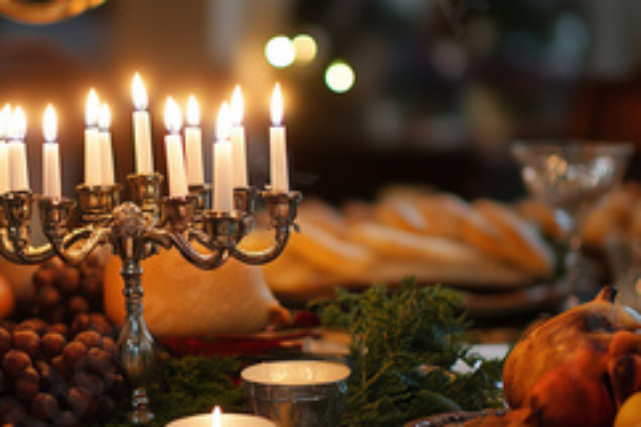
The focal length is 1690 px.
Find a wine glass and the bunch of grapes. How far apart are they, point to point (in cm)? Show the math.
Wine glass: pixel (570, 186), depth ≈ 150.0 cm
Bunch of grapes: pixel (30, 380), depth ≈ 107.0 cm
Difference across the image ≈ 45.9 cm
Depth difference = 150.0 - 107.0 = 43.0 cm
Straight-line distance = √(difference across the image² + depth difference²) = √(45.9² + 43.0²) = 62.9 cm
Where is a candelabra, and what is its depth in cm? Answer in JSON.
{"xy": [139, 242], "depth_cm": 110.5}
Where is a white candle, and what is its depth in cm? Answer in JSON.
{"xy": [223, 163], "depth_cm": 108.6}
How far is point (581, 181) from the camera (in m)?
1.49
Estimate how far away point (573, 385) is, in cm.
99.2
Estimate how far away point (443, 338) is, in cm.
118.9
